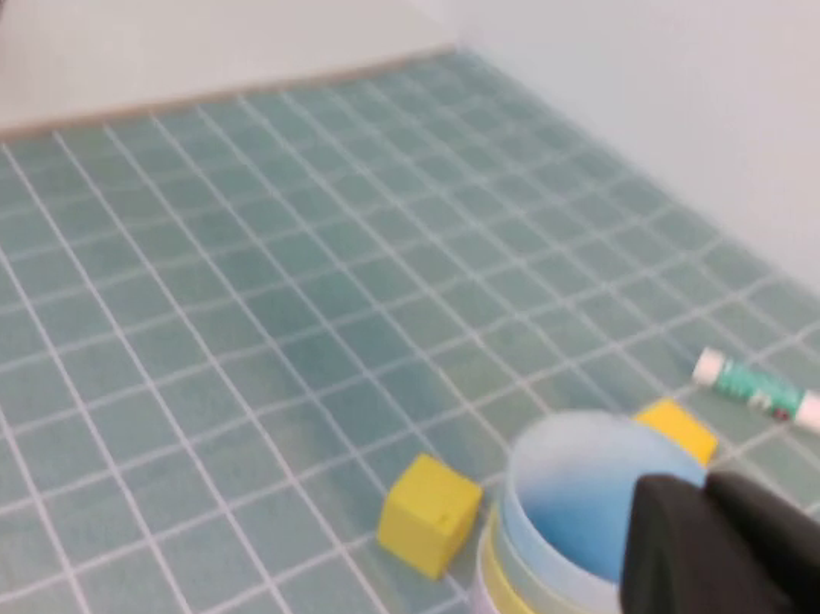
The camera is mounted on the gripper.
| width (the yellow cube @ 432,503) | 40 mm |
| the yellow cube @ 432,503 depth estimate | 414 mm |
